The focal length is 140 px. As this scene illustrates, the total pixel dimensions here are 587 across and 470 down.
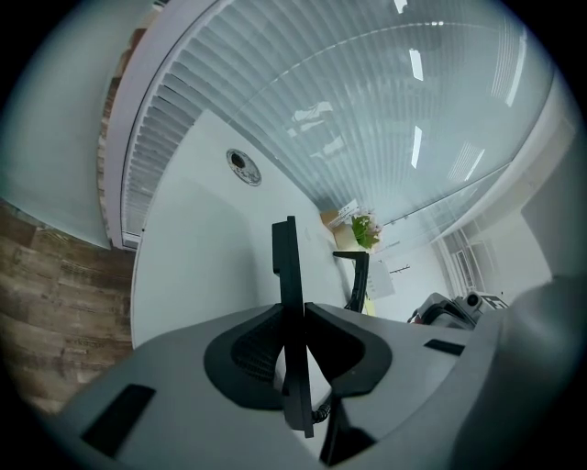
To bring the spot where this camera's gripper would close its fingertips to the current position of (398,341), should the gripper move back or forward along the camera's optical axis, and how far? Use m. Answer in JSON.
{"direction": "back", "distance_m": 0.064}

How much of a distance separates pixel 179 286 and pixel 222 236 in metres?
0.059

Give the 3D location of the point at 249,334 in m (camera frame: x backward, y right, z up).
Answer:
(-0.064, -0.024, -0.052)

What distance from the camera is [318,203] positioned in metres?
0.502

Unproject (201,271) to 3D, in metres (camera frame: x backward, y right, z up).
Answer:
(-0.093, -0.070, -0.026)

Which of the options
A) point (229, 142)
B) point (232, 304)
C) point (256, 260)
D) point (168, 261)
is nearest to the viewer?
point (168, 261)

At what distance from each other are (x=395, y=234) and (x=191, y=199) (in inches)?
53.64

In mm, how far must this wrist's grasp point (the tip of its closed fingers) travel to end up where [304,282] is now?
109

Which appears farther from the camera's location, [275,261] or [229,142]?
[229,142]

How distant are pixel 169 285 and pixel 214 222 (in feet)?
0.223

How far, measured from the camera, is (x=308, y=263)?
253 mm

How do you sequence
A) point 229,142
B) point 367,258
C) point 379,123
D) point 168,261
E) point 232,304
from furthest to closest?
point 367,258 → point 379,123 → point 229,142 → point 232,304 → point 168,261

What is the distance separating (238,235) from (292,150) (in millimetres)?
257

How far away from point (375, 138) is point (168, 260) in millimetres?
453

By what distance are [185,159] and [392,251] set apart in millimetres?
2270

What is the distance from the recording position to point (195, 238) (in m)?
0.099

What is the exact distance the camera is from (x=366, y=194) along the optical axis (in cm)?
50.4

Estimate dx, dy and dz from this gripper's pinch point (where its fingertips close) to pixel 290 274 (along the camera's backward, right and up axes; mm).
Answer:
(-4, -10, 22)

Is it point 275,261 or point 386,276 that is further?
point 386,276

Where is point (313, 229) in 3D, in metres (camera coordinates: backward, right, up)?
(-0.349, 0.051, 0.018)

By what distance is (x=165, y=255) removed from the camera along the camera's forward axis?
2.92 inches

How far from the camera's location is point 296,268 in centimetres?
11.4

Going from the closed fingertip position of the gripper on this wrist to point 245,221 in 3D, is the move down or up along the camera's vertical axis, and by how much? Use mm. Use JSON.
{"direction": "up", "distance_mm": 71}

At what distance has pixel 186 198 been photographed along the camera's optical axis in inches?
3.99

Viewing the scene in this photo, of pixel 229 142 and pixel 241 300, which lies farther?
pixel 229 142

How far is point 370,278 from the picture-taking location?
3.520 ft

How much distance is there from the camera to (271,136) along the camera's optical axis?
251 mm
